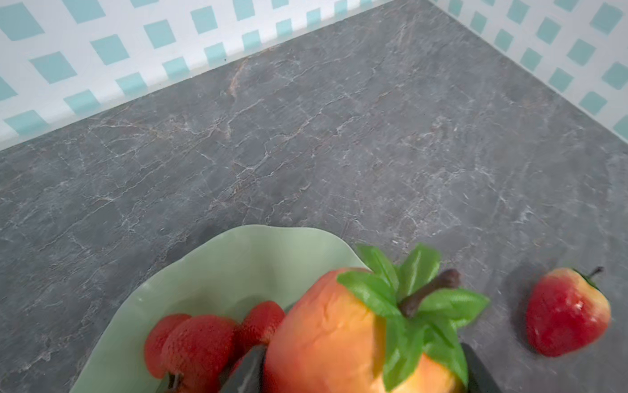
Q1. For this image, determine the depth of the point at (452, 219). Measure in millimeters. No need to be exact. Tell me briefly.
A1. 323 mm or so.

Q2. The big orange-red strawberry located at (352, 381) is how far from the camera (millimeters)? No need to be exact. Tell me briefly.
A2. Maybe 67 mm.

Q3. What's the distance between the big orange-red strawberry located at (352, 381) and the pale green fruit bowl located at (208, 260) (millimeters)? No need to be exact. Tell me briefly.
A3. About 205 mm.

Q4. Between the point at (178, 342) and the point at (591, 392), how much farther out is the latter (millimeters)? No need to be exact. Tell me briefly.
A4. Roughly 41 mm.

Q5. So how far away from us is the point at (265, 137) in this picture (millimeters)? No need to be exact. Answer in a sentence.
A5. It's roughly 387 mm from the lens.

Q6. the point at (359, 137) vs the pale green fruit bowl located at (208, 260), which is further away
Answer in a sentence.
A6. My answer is the point at (359, 137).

